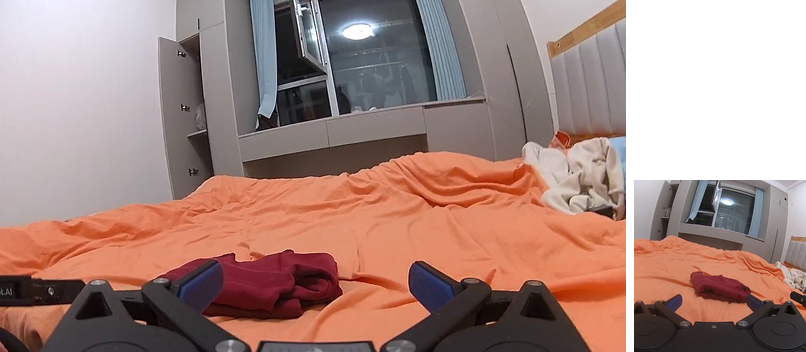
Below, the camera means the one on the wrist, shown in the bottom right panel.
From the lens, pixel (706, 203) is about 232 centimeters away.
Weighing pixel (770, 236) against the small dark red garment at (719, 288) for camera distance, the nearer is the small dark red garment at (719, 288).
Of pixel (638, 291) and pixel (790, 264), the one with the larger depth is pixel (790, 264).
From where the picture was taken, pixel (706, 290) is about 30 centimeters away.
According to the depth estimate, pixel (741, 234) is 195 centimeters from the camera.
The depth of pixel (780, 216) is 185 centimeters.
